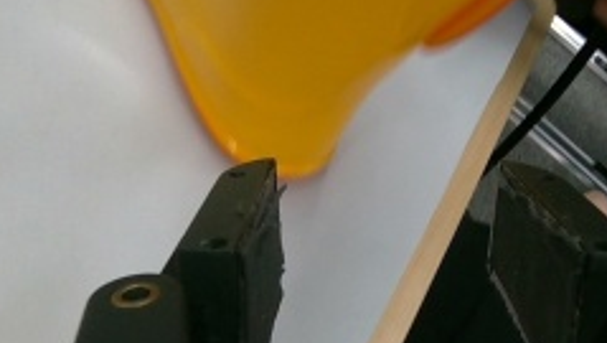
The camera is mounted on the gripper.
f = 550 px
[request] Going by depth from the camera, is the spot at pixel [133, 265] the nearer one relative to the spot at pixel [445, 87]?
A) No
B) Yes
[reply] B) Yes
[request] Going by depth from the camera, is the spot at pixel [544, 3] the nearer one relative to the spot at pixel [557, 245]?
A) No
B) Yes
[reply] A) No
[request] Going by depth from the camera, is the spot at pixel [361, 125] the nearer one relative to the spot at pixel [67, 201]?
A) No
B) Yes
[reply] A) No
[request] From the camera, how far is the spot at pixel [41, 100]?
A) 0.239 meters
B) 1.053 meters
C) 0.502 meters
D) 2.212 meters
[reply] A) 0.239 meters
